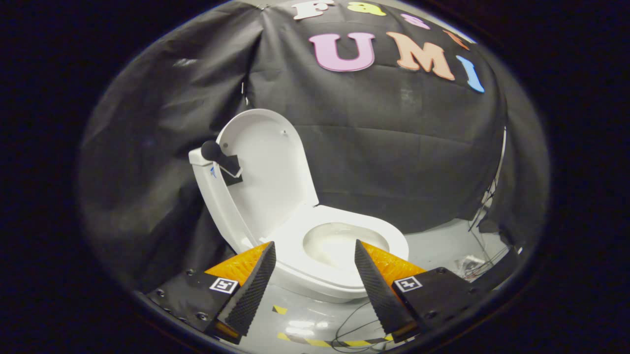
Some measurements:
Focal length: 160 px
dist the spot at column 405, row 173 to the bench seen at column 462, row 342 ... Bench not visible.
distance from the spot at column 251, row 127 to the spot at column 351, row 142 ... 45.7 centimeters.
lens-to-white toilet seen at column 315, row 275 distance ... 30.6 centimeters.
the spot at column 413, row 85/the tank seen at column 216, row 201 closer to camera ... The tank seen at column 216, row 201.
